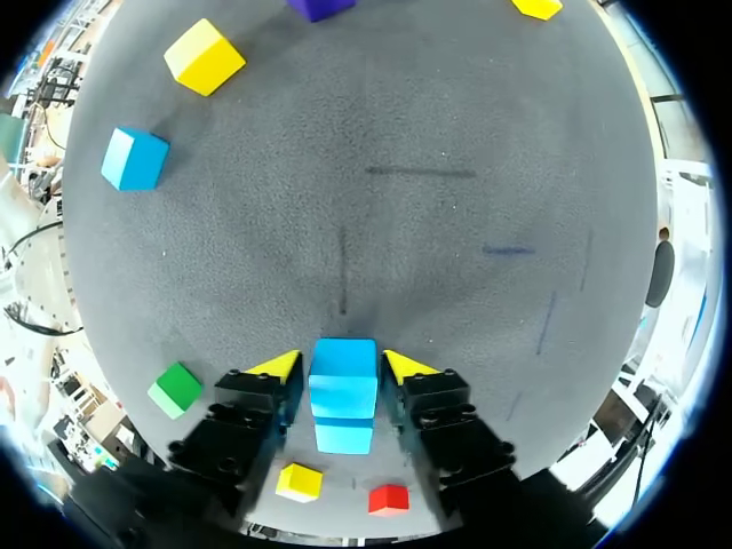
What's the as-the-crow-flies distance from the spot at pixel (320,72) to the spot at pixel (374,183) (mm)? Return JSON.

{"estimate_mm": 64}

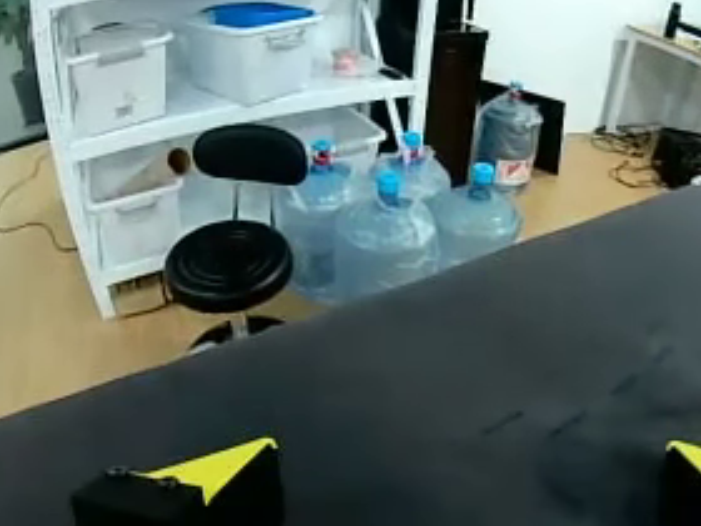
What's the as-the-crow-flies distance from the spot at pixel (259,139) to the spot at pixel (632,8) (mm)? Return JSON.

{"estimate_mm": 2142}

